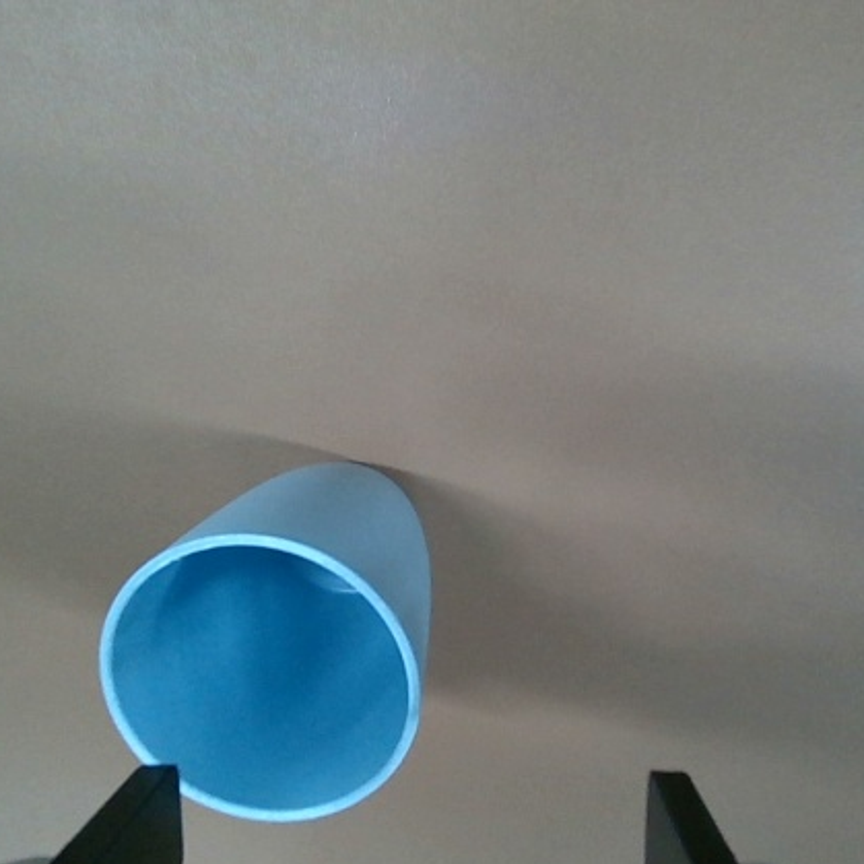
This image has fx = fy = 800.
The light-blue cup at (264, 648) right of the gripper? (yes/no)
no
How far must I push the gripper forward so the fingertips line up with the light-blue cup at (264, 648) (m)? Number only.
0.099
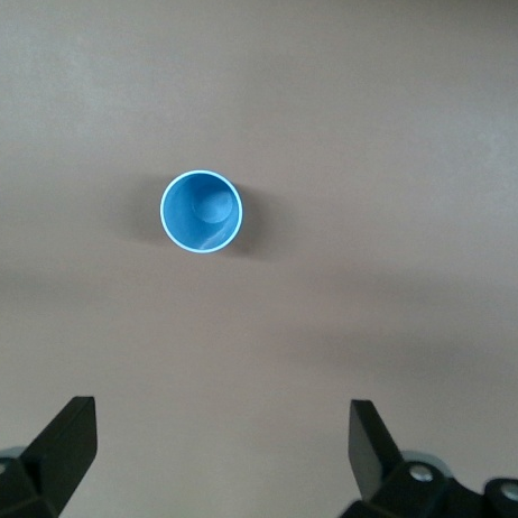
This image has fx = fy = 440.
The light-blue cup at (201, 204) right of the gripper? (yes/no)
no
How far must I push the gripper forward so the fingertips line up with the light-blue cup at (201, 204) (m)? Number only.
0.363
